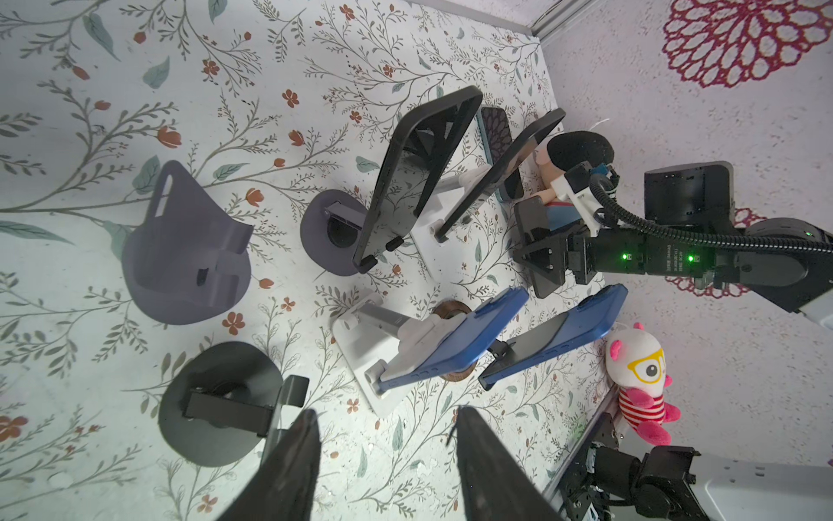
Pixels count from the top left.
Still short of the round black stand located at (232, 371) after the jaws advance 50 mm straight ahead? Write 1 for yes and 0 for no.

1

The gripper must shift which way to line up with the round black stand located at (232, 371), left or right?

left

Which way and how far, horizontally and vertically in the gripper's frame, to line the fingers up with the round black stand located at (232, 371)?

left 127 mm, then down 96 mm

